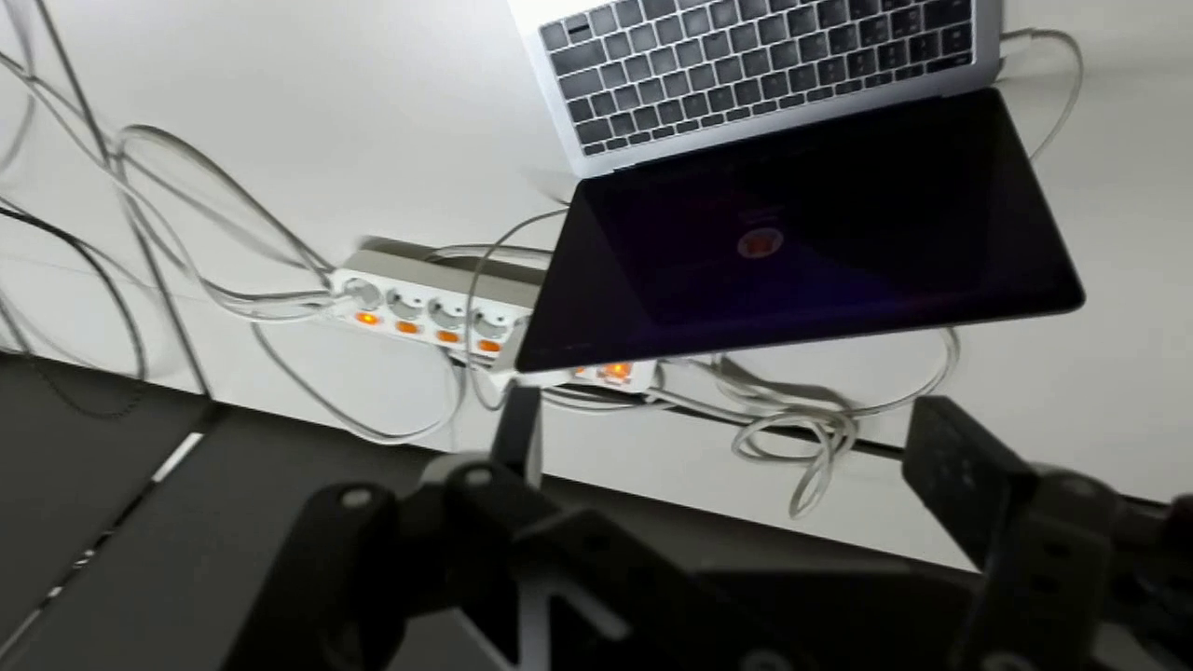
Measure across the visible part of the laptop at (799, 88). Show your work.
True size: about 30.7 cm
Edge pixels: (541, 88), (981, 88)
Size in pixels = 981 - 541 = 440 px
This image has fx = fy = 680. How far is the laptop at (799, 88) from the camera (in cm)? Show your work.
Distance = focal length * true size / size in pixels = 680 * 30.7 / 440 = 47.4 cm
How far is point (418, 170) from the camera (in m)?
0.60
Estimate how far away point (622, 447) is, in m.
0.78
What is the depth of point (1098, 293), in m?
0.54
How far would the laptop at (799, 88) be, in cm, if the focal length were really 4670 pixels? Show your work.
Distance = focal length * true size / size in pixels = 4670 * 30.7 / 440 = 325.8 cm
